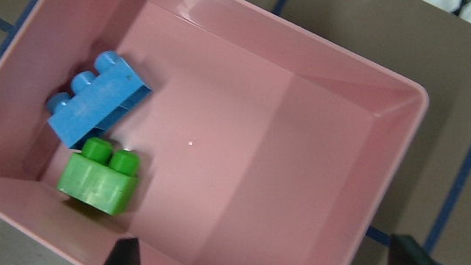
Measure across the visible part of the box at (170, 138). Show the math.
Physical span ≈ 32.1 cm
Endpoints: (5, 56), (363, 235)
Apparent span = √((363 - 5)² + (235 - 56)²) = 400 px
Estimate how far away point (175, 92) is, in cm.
42.5
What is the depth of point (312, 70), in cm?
38.6
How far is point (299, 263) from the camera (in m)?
0.389
